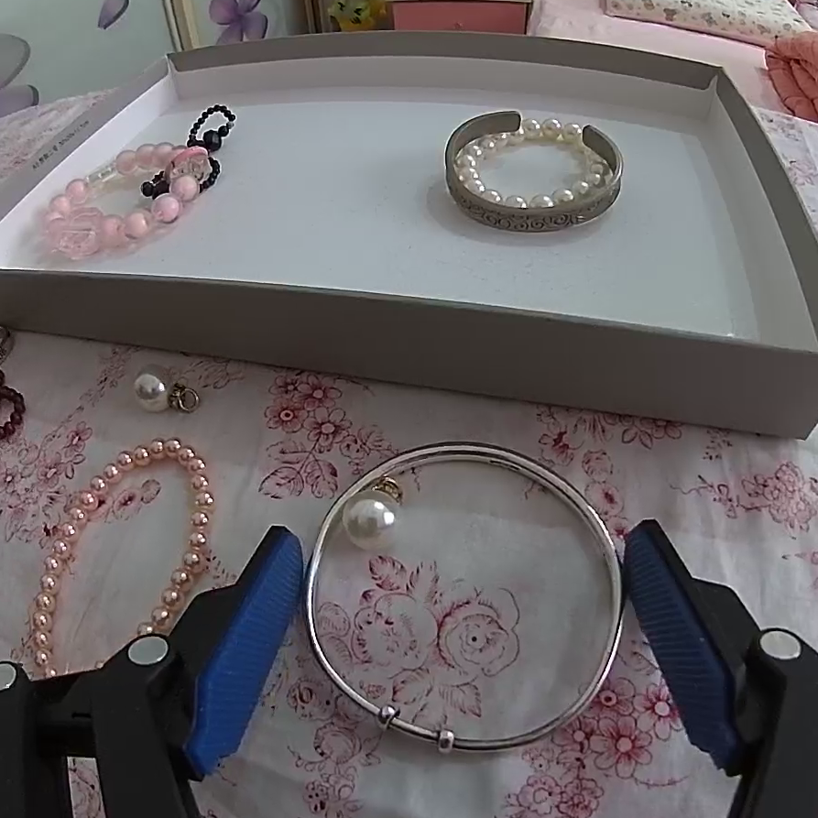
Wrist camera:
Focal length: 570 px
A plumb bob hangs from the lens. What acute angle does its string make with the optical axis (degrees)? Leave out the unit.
36

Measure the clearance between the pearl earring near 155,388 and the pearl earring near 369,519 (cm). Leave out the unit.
6

